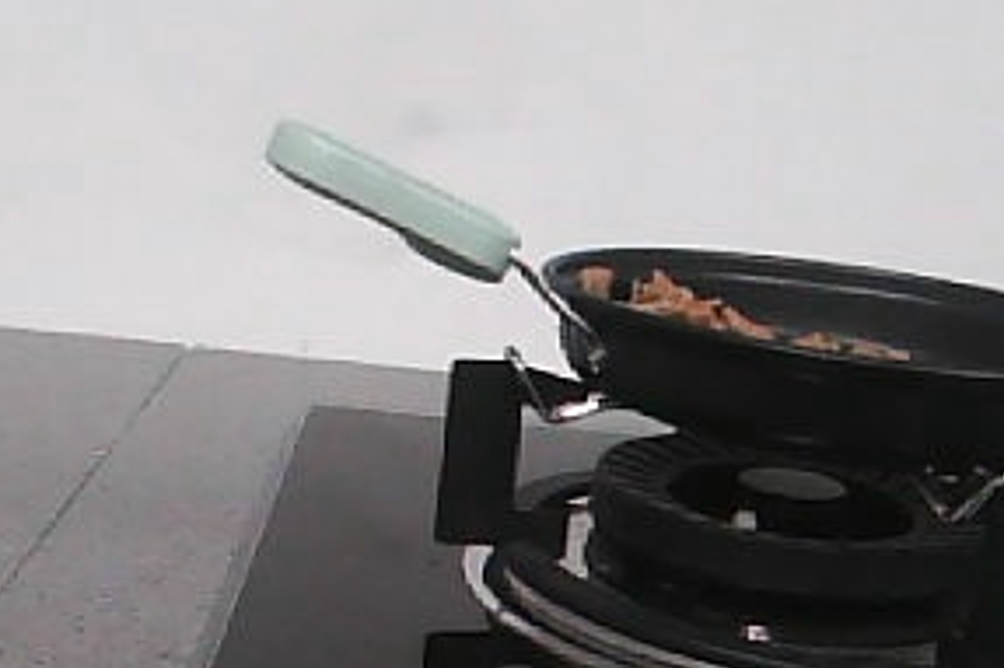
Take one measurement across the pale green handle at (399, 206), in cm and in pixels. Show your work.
Real size ≈ 6.5 cm
Opposite edges: (267, 140), (515, 264)
Size in the image = sqrt((515 - 267)^2 + (264 - 140)^2) = 277 px
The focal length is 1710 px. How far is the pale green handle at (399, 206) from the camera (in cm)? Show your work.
Distance from the camera = focal length * real size / size in the image = 1710 * 6.5 / 277 = 40.1 cm
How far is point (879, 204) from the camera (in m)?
0.725
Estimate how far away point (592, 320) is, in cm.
41.4
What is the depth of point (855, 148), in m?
0.717
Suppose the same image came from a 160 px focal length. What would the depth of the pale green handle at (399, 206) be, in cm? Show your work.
Distance from the camera = focal length * real size / size in the image = 160 * 6.5 / 277 = 3.8 cm
